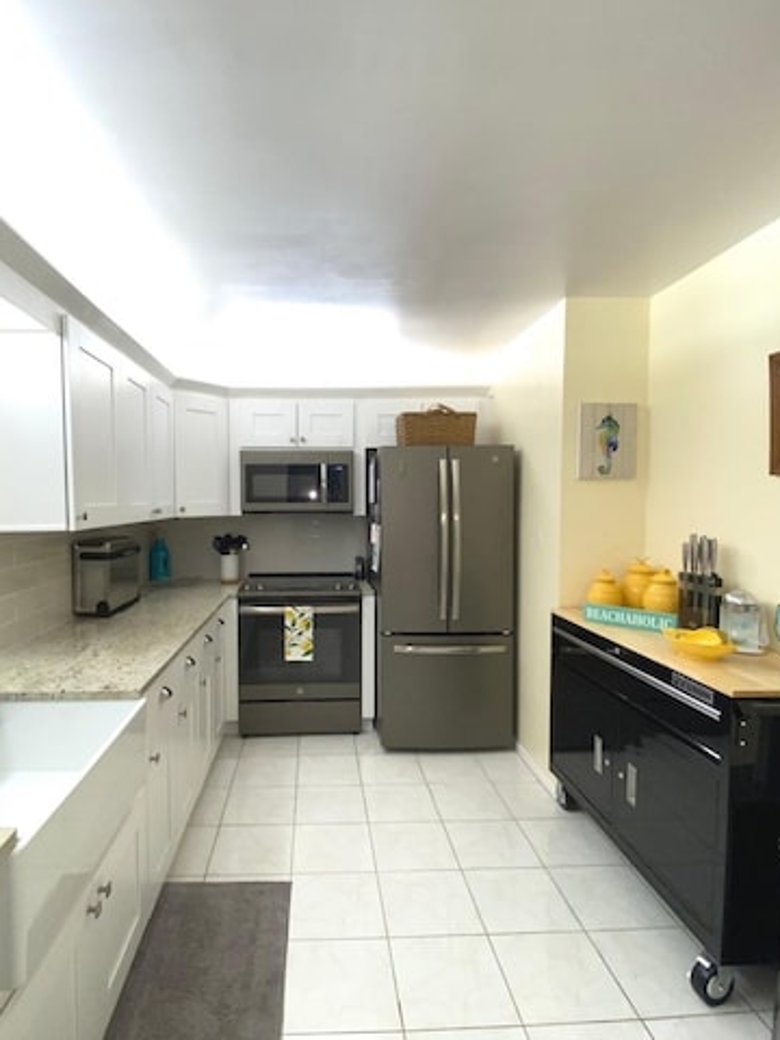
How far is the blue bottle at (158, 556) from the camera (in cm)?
393.8
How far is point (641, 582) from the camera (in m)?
2.463
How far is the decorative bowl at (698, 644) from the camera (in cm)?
183.6
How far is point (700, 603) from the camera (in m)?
2.168
